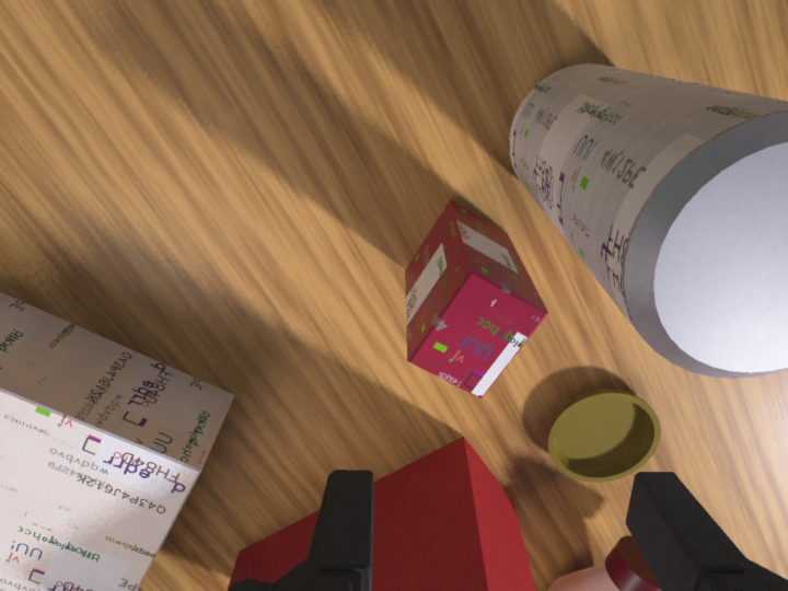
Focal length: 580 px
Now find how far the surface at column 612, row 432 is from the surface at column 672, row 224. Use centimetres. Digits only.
20.6

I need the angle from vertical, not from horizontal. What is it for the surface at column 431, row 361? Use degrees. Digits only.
90

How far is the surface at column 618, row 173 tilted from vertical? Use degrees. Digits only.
0

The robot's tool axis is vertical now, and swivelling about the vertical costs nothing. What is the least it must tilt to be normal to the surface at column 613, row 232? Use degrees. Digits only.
90

